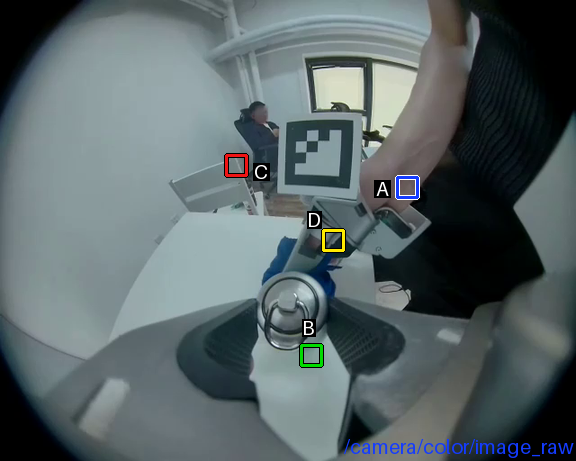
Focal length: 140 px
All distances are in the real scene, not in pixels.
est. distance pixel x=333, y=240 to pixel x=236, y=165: 54.0 cm
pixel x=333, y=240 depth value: 13.8 cm
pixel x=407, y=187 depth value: 10.6 cm
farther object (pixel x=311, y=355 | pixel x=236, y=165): Pixel x=236, y=165
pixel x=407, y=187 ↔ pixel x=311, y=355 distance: 23.6 cm
